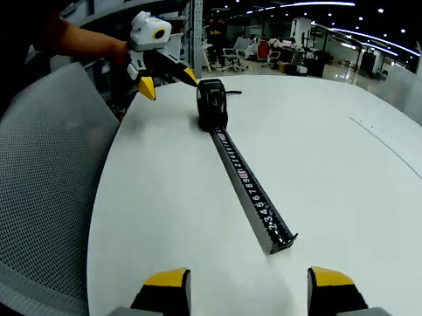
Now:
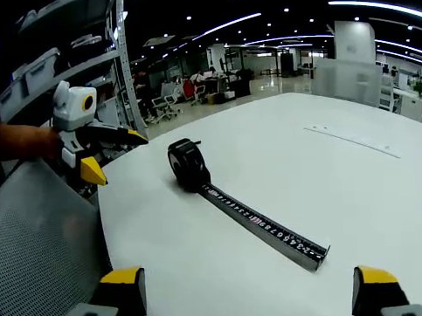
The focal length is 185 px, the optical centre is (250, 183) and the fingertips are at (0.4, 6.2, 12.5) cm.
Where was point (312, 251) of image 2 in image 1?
[277, 230]
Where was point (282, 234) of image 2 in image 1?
[259, 198]
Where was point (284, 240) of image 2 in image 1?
[256, 205]
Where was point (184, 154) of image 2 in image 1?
[208, 91]
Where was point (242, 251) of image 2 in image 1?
[215, 199]
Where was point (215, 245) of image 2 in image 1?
[193, 182]
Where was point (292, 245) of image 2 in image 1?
[260, 214]
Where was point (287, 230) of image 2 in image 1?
[266, 197]
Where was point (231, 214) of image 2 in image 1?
[224, 160]
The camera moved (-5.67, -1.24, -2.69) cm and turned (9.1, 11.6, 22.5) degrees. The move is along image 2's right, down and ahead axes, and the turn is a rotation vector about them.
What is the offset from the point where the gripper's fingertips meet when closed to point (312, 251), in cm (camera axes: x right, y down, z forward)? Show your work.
In image 1: (277, 230)
Lens distortion: too large to triangulate
Depth by eye ≈ 19.0 cm
Right of the camera ≈ 6.9 cm
Down from the camera ≈ 7.6 cm
From the fingertips = (right, down, depth) − fingertips = (6.9, 7.6, 19.0) − (0.4, 6.2, 12.5) = (6.5, 1.4, 6.5) cm
Between the fingers? no
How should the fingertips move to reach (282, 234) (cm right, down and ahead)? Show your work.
In image 1: (259, 198)
Lens distortion: small
Without the rotation = (259, 198) rotated by (-9.1, -11.6, -22.5) degrees = (233, 230)
Disparity in x = 233 − 282 = -49 px
Pixels from centre = 233 − 250 = -17 px
Depth = (focal length × move right − pixels from centre × move ahead) ÷ disparity = (185 × (-5.67) − (-17) × (-2.69)) ÷ (-49) = (-1048.95 − 45.73) ÷ (-49) = -1094.68 ÷ (-49) = 22.3 cm
Right of the camera ≈ 4.0 cm
Down from the camera ≈ 6.4 cm
From the fingertips = (right, down, depth) − fingertips = (4.0, 6.4, 22.3) − (0.4, 6.2, 12.5) = (3.6, 0.2, 9.8) cm
Between the fingers? no
